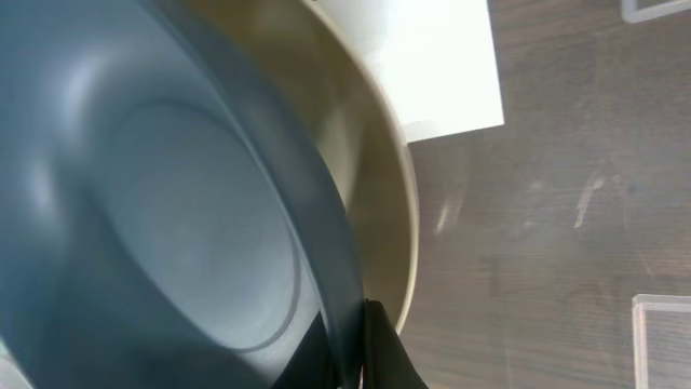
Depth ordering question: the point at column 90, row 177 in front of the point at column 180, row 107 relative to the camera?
No.
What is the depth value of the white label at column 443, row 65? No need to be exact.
It's 15 cm away.
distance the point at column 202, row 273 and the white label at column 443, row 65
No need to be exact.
Around 13 cm, point to point.
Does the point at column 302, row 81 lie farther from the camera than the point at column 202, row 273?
Yes.
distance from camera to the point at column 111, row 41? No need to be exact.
Roughly 12 cm.
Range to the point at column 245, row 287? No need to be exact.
It's 14 cm away.
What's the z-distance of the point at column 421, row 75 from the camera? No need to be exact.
Depth: 15 cm.
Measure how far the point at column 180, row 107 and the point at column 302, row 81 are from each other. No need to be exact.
7 cm or so.
